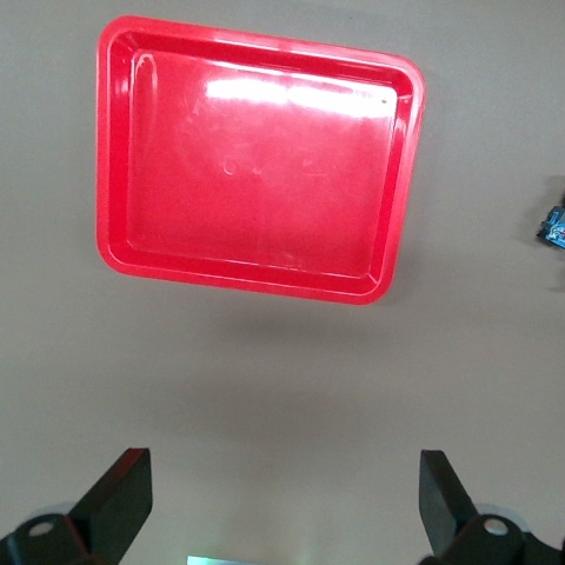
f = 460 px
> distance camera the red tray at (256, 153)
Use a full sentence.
The depth of the red tray at (256, 153) is 0.503 m.
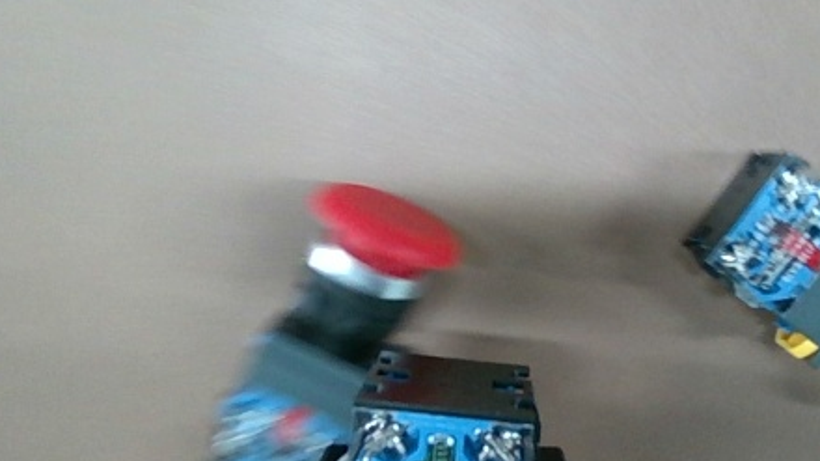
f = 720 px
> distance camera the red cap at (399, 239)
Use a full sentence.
The depth of the red cap at (399, 239) is 0.175 m.
